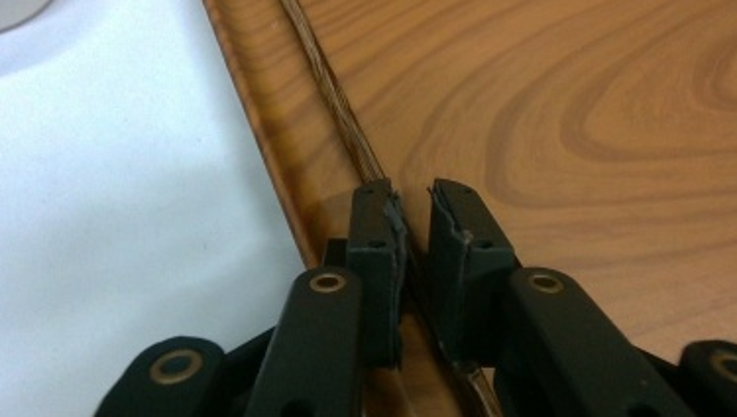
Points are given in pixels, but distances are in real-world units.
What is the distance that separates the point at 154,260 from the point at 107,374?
0.029m

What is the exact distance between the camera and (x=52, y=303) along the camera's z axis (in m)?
0.108

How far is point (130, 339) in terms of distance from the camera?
106 millimetres

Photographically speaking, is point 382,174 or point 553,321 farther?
point 382,174

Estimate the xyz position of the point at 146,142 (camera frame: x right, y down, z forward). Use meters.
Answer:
(-0.063, -0.019, 0.121)

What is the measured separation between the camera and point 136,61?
0.423ft

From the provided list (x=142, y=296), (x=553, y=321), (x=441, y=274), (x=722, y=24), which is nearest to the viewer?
(x=553, y=321)

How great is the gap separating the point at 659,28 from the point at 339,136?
107mm

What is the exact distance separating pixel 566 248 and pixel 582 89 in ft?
0.161

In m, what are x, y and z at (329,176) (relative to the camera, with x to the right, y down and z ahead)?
(-0.011, -0.009, 0.114)

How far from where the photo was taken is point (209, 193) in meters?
0.118

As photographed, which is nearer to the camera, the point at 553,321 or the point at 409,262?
the point at 553,321

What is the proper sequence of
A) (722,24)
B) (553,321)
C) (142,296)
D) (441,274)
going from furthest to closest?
(722,24) > (142,296) > (441,274) > (553,321)

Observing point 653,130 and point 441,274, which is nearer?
point 441,274

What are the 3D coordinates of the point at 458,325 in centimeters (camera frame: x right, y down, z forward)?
(1.6, 2.1, 7.8)

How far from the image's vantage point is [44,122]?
12.2 cm

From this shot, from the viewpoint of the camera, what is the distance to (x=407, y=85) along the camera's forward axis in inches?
4.87

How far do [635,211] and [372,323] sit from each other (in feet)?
0.273

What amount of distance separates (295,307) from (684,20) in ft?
0.491

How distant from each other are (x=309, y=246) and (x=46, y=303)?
0.073 meters

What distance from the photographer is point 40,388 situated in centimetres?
10.3

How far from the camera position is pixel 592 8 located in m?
0.133

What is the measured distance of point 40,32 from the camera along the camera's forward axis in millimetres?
130
